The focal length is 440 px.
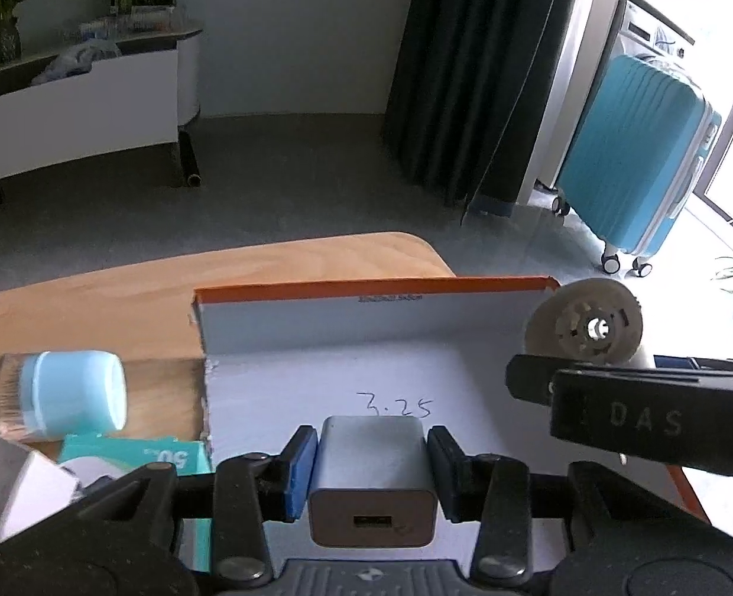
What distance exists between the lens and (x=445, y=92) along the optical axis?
3.734 feet

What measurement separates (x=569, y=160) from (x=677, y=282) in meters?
0.563

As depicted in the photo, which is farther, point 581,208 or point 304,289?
point 581,208

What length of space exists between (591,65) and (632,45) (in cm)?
19.1

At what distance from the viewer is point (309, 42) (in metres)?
1.264

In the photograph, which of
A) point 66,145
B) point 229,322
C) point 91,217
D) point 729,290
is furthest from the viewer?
point 729,290

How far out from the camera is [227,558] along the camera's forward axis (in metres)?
0.058

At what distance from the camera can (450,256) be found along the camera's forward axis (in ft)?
3.441

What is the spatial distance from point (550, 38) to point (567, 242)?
2.020 feet

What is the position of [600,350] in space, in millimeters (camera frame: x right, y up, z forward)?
(91, -19, 153)

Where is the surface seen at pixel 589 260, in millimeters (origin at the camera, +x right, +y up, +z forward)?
(656, 122, 1191)

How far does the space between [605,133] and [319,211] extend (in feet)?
2.874

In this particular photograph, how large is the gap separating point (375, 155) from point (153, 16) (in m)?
0.833

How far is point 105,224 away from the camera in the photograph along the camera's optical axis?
3.107 ft

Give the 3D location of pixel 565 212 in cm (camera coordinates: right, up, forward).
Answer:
(66.6, 29.9, 136.8)

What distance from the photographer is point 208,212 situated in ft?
3.400

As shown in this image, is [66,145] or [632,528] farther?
[66,145]

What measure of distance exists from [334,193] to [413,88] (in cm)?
44.9

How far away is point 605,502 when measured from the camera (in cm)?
7.4

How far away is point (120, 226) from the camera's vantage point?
3.120ft

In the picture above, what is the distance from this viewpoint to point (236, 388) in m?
0.230

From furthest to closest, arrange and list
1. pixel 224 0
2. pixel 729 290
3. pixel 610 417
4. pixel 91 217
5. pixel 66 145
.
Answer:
pixel 729 290, pixel 224 0, pixel 91 217, pixel 66 145, pixel 610 417

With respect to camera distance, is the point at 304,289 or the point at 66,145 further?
the point at 66,145
